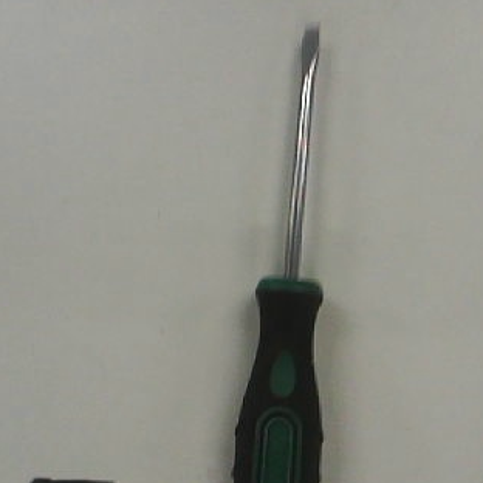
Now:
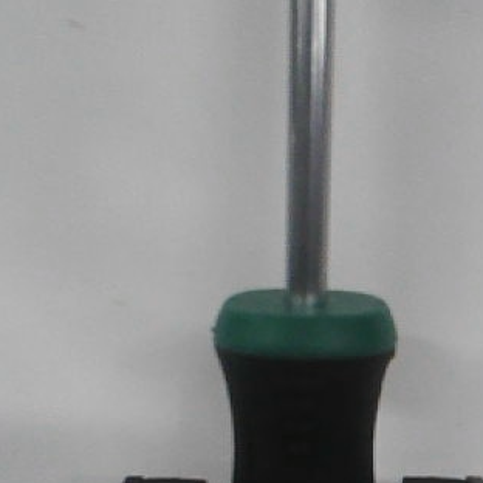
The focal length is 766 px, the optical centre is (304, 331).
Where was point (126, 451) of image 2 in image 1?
[135, 400]
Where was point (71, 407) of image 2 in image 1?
[104, 379]
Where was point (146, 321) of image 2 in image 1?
[150, 322]
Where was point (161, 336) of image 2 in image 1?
[158, 329]
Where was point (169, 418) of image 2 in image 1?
[161, 376]
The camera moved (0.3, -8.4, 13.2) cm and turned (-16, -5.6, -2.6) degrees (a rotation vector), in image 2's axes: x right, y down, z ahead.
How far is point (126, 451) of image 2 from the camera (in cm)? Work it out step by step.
Match in image 1: (135, 400)
Lens distortion: small
Without the rotation = (135, 400) rotated by (16, 5.6, 2.6) degrees = (213, 179)
Shift in y = 179 - 451 = -272 px
Pixels from centre = 179 - 331 = -152 px
Depth = (focal length × move down - pixels from centre × move ahead) / shift = (766 × (-8.4) - (-152) × 13.2) / (-272) = (-6434.4 - (-2006.4)) / (-272) = -4428 / (-272) = 16.3 cm
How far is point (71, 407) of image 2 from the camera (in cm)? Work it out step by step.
Match in image 1: (104, 379)
Lens distortion: small
Without the rotation = (104, 379) rotated by (16, 5.6, 2.6) degrees = (182, 156)
Shift in y = 156 - 407 = -251 px
Pixels from centre = 156 - 331 = -175 px
Depth = (focal length × move down - pixels from centre × move ahead) / shift = (766 × (-8.4) - (-175) × 13.2) / (-251) = (-6434.4 - (-2310)) / (-251) = -4124.4 / (-251) = 16.4 cm
